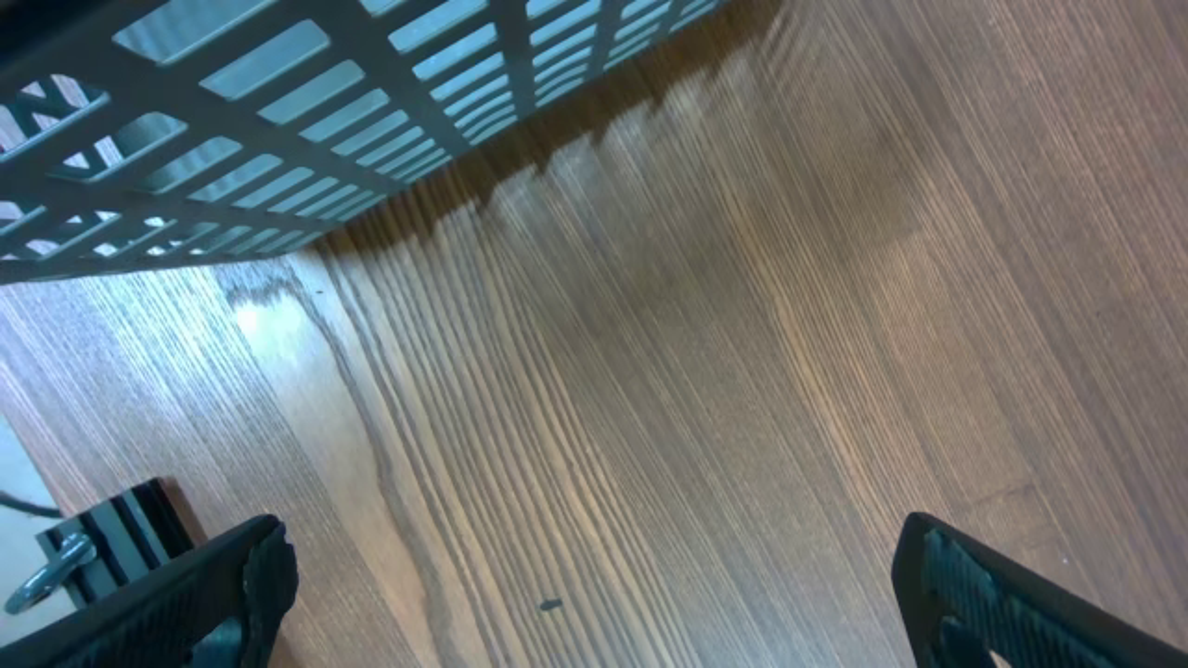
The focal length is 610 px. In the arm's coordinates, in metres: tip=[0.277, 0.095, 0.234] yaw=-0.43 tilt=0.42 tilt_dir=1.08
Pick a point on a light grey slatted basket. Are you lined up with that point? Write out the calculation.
Light grey slatted basket: pixel (216, 121)
Spot straight below the gripper: (581, 381)
Offset right in the picture: about -0.085 m
Offset up in the picture: about 0.081 m
Picture right, in the arm's axes = (cos(yaw), sin(yaw)) = (cos(-0.43), sin(-0.43)) = (0.909, -0.417)
Picture up, in the arm's axes = (-sin(yaw), cos(yaw)) = (0.417, 0.909)
Move = offset right * picture right + offset up * picture up = -0.085 * (0.909, -0.417) + 0.081 * (0.417, 0.909) = (-0.043, 0.109) m
Target = tip + move = (0.277, 0.095) + (-0.043, 0.109) = (0.234, 0.204) m
Length of the move = sqrt((-0.043)^2 + 0.109^2) = 0.117 m
Lined up (within 0.02 m)? 0.117 >= 0.02, so no
